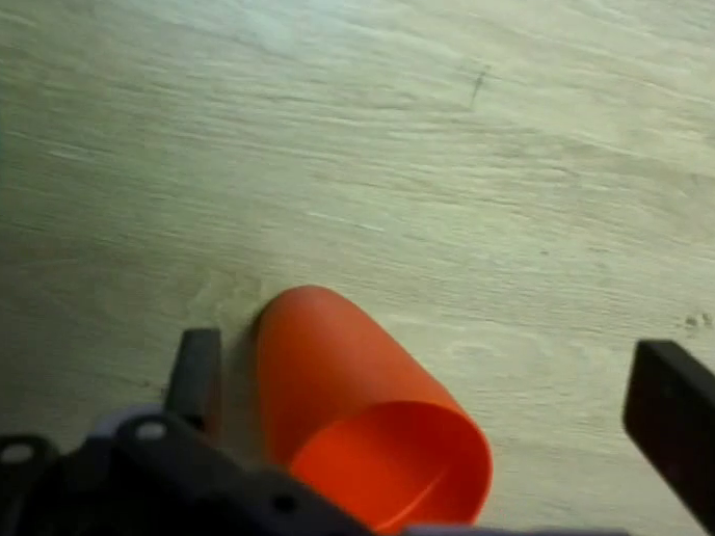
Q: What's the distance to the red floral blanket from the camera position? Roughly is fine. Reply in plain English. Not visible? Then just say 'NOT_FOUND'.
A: NOT_FOUND
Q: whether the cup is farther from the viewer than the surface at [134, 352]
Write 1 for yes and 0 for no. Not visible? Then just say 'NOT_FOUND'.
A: 0
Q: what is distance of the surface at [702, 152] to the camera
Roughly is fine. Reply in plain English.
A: The depth is 17 inches.
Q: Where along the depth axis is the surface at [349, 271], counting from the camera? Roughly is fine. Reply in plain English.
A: Roughly 16 inches from the viewpoint.
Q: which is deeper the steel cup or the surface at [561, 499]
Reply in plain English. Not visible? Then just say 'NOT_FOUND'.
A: NOT_FOUND
